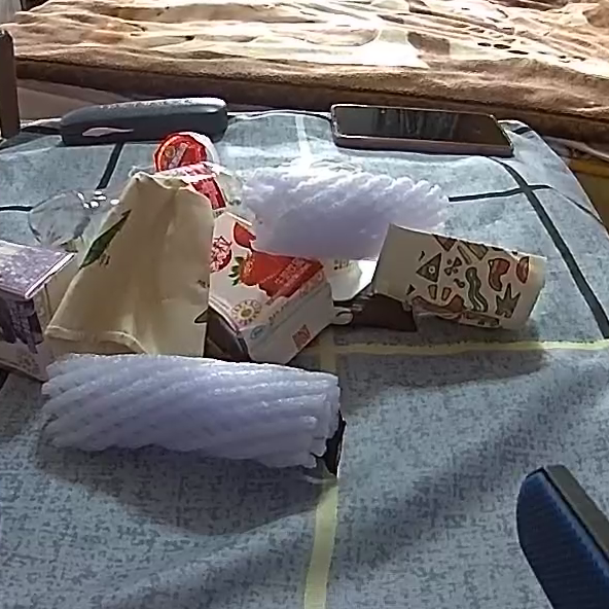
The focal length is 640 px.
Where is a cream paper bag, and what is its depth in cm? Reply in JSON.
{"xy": [141, 270], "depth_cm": 27.9}
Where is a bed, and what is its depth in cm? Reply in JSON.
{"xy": [420, 43], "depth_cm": 114.2}
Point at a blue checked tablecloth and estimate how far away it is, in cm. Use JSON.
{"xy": [160, 568], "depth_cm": 19.5}
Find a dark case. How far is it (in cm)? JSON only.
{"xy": [141, 121], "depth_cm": 52.9}
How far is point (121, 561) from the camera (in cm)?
20.3
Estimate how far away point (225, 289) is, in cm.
29.0
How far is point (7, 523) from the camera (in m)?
0.213
